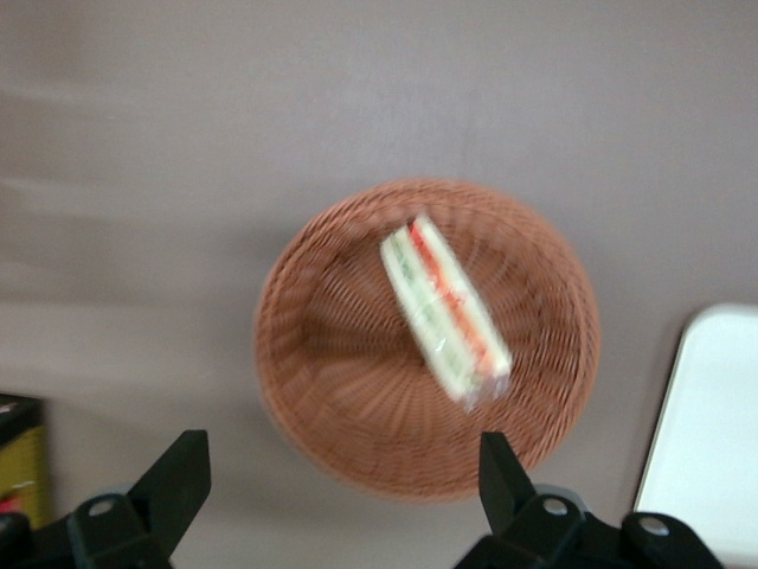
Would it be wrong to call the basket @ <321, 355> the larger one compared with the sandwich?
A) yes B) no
B
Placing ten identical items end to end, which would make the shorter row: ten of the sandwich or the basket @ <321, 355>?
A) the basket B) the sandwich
B
